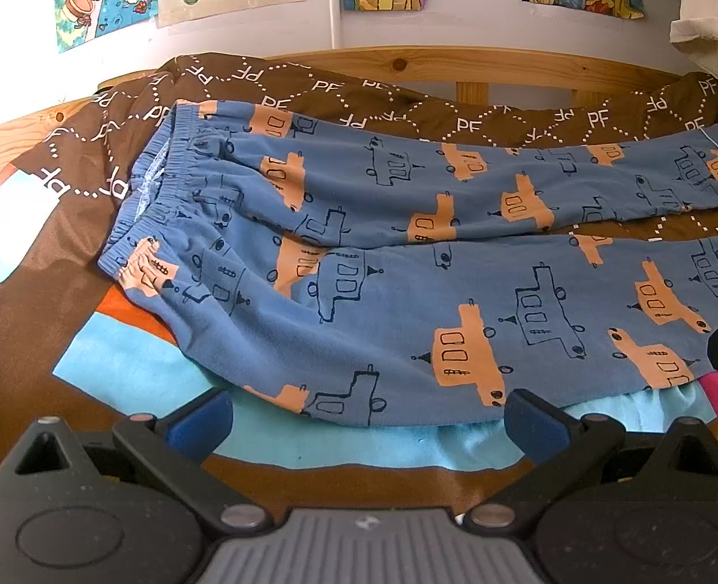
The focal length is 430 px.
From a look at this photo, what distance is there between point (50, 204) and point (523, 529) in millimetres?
332

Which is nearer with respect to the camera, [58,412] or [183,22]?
[58,412]

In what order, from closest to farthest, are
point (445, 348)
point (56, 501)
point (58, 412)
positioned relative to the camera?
1. point (56, 501)
2. point (58, 412)
3. point (445, 348)

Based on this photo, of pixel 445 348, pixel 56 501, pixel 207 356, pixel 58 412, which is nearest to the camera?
pixel 56 501

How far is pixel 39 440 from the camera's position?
0.072 metres

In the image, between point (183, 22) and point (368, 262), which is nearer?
point (368, 262)

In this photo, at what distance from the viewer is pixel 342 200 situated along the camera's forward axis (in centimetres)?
36.5

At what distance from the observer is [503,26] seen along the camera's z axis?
0.553 meters

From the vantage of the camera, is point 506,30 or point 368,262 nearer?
point 368,262

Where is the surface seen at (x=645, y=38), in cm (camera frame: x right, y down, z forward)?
(50.0, -44.4, 52.1)

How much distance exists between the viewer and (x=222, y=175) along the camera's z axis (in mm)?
325

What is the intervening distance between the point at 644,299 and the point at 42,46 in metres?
1.047

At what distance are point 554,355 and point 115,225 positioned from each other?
0.318m

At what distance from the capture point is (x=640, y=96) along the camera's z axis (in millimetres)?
452

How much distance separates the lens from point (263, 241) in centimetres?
33.8

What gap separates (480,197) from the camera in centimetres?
37.7

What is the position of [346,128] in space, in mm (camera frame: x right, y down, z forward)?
(-13, -174, 433)

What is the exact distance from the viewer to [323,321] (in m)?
0.294

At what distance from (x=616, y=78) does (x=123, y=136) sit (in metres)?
0.667

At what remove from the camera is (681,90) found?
41.7cm

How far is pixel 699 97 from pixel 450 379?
1.794 feet

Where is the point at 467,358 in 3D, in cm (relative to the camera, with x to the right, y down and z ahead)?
(7.0, 4.3, 26.6)

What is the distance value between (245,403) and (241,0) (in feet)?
2.077
